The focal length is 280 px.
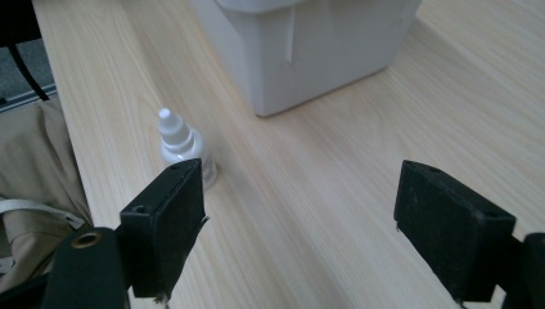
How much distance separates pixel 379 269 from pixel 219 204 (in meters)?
0.128

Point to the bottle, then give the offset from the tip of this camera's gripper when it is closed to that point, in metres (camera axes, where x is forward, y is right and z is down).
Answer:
(180,144), offset (0.065, -0.067, -0.013)

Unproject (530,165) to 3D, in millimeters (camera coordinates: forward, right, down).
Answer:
(234, 217, 9)

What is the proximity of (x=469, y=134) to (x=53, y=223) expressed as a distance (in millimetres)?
438

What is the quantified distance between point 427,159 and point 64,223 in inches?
15.42

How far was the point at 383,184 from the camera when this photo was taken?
228 millimetres

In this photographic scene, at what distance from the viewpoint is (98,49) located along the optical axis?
313 mm

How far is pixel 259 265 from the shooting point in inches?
7.87

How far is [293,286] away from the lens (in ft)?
0.633

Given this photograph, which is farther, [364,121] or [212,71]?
[212,71]

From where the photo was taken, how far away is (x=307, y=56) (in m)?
0.213

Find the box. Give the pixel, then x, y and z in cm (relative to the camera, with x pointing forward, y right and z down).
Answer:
(309, 44), at (20.3, 2.7, -8.0)

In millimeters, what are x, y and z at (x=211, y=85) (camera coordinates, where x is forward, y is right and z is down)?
(285, -62, -70)

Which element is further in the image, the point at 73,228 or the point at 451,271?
the point at 73,228

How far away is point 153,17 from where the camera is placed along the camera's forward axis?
1.112 feet

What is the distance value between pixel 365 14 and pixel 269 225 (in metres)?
0.171

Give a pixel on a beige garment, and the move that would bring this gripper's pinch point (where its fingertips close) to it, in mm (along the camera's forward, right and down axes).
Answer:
(31,169), offset (218, -296, 11)

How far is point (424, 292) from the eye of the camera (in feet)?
0.621

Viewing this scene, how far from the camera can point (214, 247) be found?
20.7cm

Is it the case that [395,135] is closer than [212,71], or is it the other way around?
[395,135]
